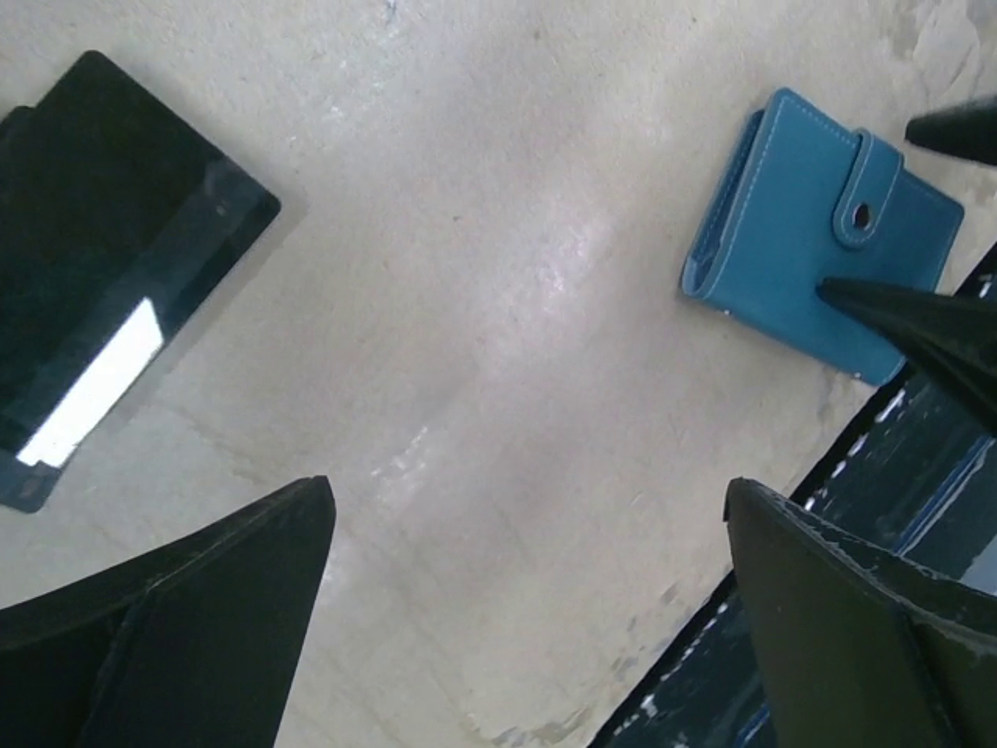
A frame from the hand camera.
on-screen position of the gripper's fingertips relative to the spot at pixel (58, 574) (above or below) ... Above
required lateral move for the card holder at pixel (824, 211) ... Right
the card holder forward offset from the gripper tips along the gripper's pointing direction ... 12.4 cm
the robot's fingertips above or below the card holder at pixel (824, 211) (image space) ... Below
